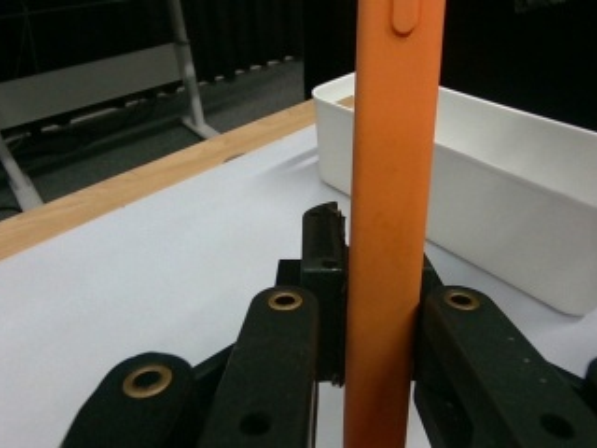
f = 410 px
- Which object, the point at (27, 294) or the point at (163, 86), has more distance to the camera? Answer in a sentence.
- The point at (163, 86) is deeper.
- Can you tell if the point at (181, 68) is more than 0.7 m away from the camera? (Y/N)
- Y
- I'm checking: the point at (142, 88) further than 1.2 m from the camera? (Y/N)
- Y
